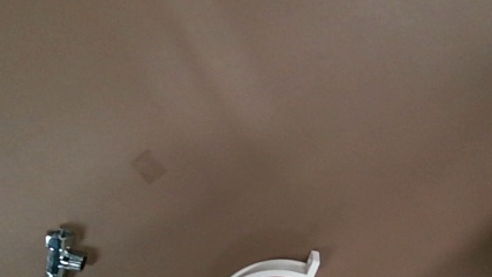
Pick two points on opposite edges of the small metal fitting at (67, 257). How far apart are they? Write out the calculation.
Real span ~ 3.8 cm
Edge pixels: (47, 258), (87, 257)
Span in the image = sqrt((87 - 47)**2 + (258 - 257)**2) = 40 px
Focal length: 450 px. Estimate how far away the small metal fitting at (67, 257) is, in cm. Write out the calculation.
Depth = focal length * real span / span in the image = 450 * 3.8 / 40 = 42.8 cm
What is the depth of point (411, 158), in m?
0.456
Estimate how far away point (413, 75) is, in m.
0.438
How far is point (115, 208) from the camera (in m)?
0.457
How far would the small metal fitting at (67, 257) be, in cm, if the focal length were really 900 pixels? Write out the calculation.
Depth = focal length * real span / span in the image = 900 * 3.8 / 40 = 85.5 cm
